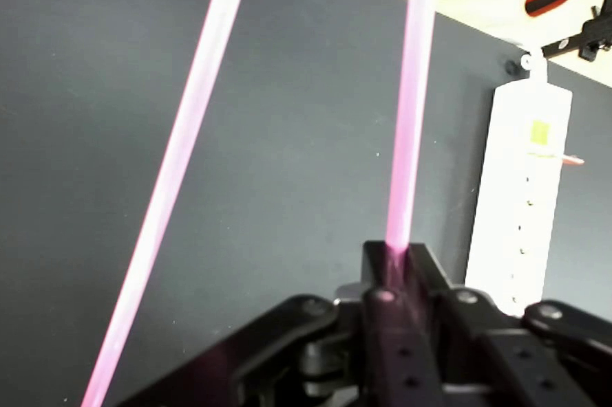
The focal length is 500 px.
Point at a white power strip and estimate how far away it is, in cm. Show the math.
Location: (532, 103)
Endpoints: (479, 190), (556, 202)
Size in pixels = √((556 - 479)² + (202 - 190)²) = 78 px
True size ≈ 6.4 cm
Depth = focal length · true size / size in pixels = 500 · 6.4 / 78 = 41.0 cm
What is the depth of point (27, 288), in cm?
31.6
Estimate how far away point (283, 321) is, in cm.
11.4
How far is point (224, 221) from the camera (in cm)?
36.0
